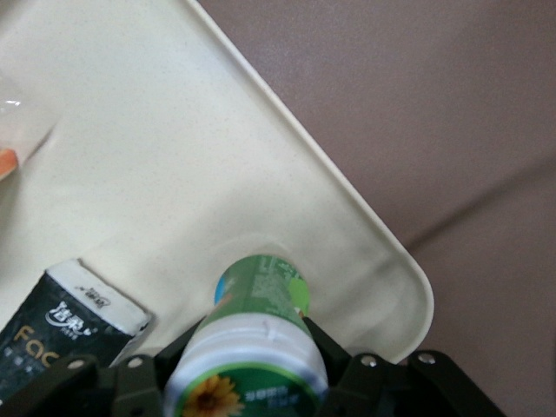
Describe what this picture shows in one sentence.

A black gripper holds a white and green container with a yellow flower on it over a cream tray, with a black and white packet to the left and a brownish surface beyond the tray.

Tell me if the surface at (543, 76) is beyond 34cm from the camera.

nope

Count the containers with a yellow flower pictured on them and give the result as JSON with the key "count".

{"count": 1}

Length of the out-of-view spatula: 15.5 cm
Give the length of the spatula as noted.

15.5 cm

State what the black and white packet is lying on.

The black and white packet is on the cream tray.

